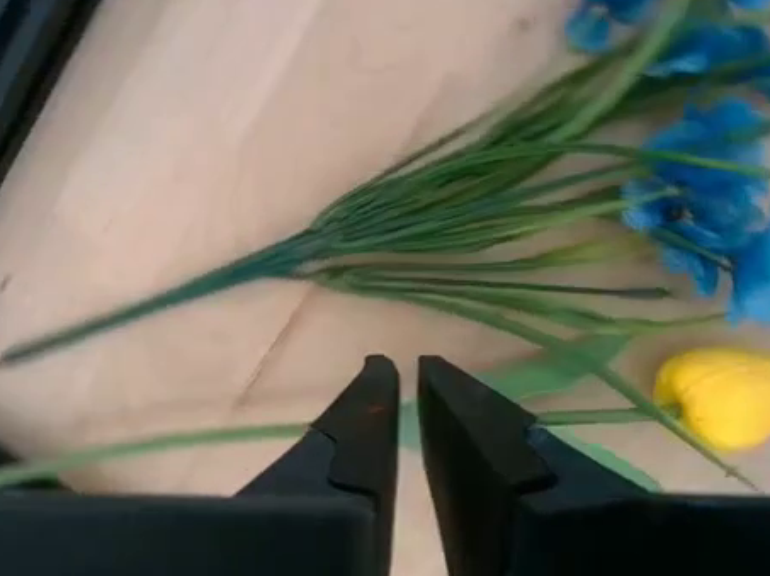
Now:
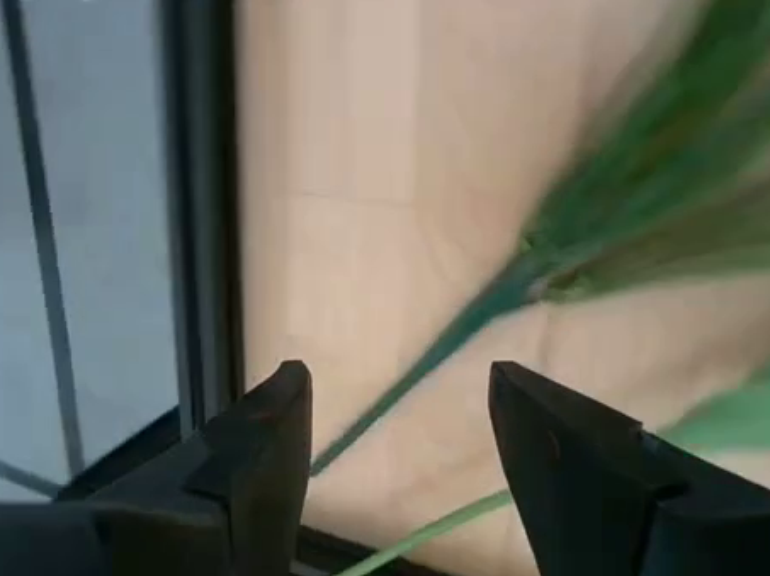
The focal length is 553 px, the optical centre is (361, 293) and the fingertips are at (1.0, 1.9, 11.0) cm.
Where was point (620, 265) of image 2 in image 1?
[381, 276]
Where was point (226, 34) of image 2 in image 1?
out of view
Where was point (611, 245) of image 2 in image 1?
[380, 258]
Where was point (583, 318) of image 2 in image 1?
[335, 306]
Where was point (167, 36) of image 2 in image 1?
out of view
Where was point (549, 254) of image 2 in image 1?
[333, 241]
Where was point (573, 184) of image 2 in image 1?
[379, 192]
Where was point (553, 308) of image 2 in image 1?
[314, 288]
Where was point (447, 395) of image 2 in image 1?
[187, 332]
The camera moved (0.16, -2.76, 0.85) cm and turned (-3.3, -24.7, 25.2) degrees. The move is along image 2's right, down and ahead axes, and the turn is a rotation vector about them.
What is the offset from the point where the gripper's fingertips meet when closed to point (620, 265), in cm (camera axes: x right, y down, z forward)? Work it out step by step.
Same point in image 1: (381, 276)
Lens distortion: small
With the camera's turn undone = (381, 276) rotated by (3.3, 24.7, -25.2) degrees = (613, 177)
Disparity in y = 177 - 265 = -88 px
Pixels from centre = 177 - 293 = -116 px
Depth = (focal length * move down - pixels from centre * move ahead) / disparity = (553 * (-2.76) - (-116) * 0.85) / (-88) = (-1526.28 - (-98.6)) / (-88) = -1427.68 / (-88) = 16.2 cm
Right of the camera = (x - centre x) * depth / focal length = (620 - 361) * 16.2 / 553 = 7.6 cm
Down from the camera = (y - centre y) * depth / focal length = (265 - 293) * 16.2 / 553 = -0.8 cm
Offset = (right, down, depth) - fingertips = (7.6, -0.8, 16.2) - (1.0, 1.9, 11.0) = (6.6, -2.7, 5.2) cm
If I closed now, would that point be between the fingertips? no
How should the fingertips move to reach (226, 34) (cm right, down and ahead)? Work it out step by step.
Same point in image 1: out of view, so can't triangulate
Estimated depth ≈ 18.6 cm
Right of the camera = (x - centre x) * depth / focal length = (226 - 361) * 18.6 / 553 = -4.5 cm
Down from the camera = (y - centre y) * depth / focal length = (34 - 293) * 18.6 / 553 = -8.7 cm
Offset = (right, down, depth) - fingertips = (-4.5, -8.7, 18.6) - (1.0, 1.9, 11.0) = (-5.5, -10.6, 7.6) cm
If I closed now, would that point be between the fingertips? no
